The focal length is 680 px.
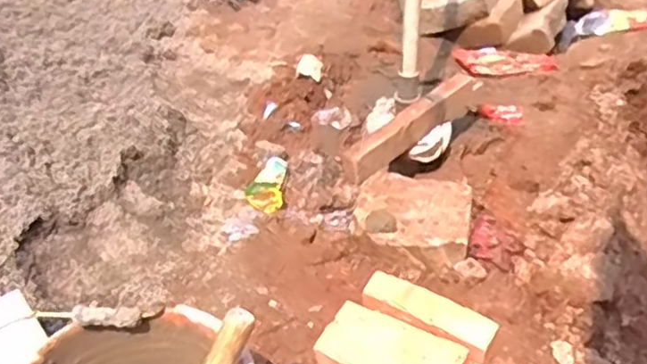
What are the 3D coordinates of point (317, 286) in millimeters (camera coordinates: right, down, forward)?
(-12, 172, 1109)

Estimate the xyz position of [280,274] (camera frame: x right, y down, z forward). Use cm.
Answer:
(-7.3, 15.4, 112.6)

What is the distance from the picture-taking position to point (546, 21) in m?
1.759

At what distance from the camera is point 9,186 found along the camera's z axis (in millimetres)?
1001

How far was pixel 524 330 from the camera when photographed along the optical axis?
3.397 feet

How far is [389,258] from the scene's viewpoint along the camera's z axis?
1.110 meters

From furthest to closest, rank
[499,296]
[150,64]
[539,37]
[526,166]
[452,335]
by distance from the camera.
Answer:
1. [539,37]
2. [150,64]
3. [526,166]
4. [499,296]
5. [452,335]

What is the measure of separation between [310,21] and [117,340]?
115.5 cm

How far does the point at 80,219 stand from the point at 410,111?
0.620m

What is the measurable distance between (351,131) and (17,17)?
711mm

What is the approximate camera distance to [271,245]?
1.170 m

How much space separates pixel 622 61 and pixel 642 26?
18.2cm

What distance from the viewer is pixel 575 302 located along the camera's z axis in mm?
1051

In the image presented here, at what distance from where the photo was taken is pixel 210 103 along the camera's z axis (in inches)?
59.17

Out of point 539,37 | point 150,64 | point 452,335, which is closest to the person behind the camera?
point 452,335

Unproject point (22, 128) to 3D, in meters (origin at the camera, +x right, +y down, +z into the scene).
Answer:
(-0.495, -0.087, 1.077)

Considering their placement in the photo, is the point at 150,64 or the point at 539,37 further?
the point at 539,37

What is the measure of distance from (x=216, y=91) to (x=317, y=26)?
37.0 cm

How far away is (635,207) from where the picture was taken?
4.508 ft

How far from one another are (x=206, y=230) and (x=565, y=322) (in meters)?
0.599

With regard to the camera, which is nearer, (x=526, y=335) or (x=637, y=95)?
(x=526, y=335)

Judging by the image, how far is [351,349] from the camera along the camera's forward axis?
931 millimetres

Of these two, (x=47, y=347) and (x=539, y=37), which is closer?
(x=47, y=347)
